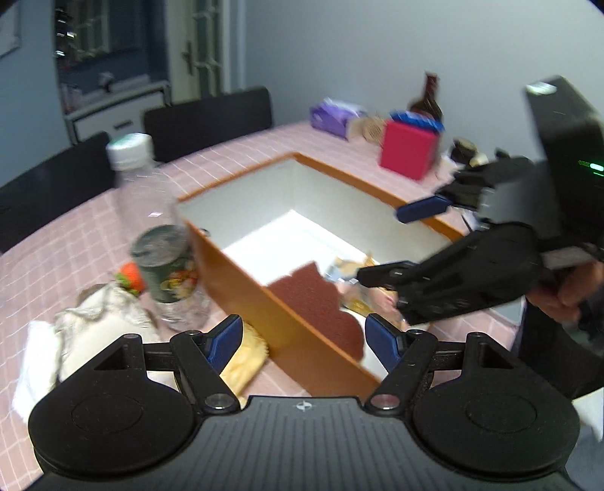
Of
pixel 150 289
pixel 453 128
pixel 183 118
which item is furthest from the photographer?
pixel 183 118

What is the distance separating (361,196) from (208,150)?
0.504 meters

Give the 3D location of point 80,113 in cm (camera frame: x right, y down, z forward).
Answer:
(-141.7, -89.1, 121.1)

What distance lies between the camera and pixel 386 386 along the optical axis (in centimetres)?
6.7

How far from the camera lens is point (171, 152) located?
69.9 cm

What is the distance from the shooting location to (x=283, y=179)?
16.61 inches

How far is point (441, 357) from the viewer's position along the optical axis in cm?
8.8

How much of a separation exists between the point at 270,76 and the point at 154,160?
61.0 cm

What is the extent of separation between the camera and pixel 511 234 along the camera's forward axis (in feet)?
0.404

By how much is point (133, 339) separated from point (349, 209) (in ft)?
1.139

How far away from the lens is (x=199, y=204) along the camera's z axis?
1.085ft

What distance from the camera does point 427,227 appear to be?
316 mm

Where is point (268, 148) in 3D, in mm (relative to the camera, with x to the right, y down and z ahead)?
(-90, -274, 701)

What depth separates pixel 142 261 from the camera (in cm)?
22.1

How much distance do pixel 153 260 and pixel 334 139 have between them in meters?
0.686

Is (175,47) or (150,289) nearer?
(150,289)

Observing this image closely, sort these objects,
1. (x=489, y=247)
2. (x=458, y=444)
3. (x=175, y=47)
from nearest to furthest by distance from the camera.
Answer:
(x=458, y=444)
(x=489, y=247)
(x=175, y=47)

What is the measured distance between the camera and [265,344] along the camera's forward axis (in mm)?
272

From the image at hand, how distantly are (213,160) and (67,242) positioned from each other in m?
0.393

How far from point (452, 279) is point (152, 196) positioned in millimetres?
217

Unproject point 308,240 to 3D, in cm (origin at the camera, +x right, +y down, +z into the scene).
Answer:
(0.9, -2.1, 43.7)

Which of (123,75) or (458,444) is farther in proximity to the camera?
(123,75)

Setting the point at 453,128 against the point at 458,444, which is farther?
the point at 453,128
